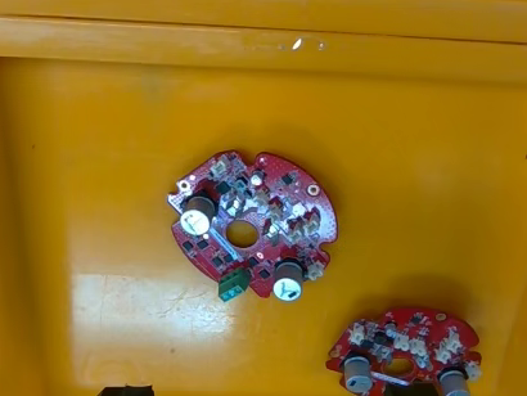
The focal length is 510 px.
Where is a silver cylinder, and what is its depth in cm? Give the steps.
Position in the image: (356, 373)
Edges: (356, 356), (359, 393)
Apparent span = √((359 − 356)² + (393 − 356)²) = 37 px
Actual span ≈ 2.2 cm
Distance = focal length × actual span ÷ apparent span = 510 × 2.2 ÷ 37 = 30.3 cm
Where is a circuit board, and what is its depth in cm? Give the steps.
Position in the image: (288, 214)
Edges: (180, 246), (326, 195)
Apparent span = √((326 − 180)² + (246 − 195)²) = 155 px
Actual span ≈ 8.9 cm
Distance = focal length × actual span ÷ apparent span = 510 × 8.9 ÷ 155 = 29.3 cm
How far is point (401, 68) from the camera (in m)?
0.193
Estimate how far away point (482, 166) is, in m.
0.277
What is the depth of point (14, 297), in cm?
28.7
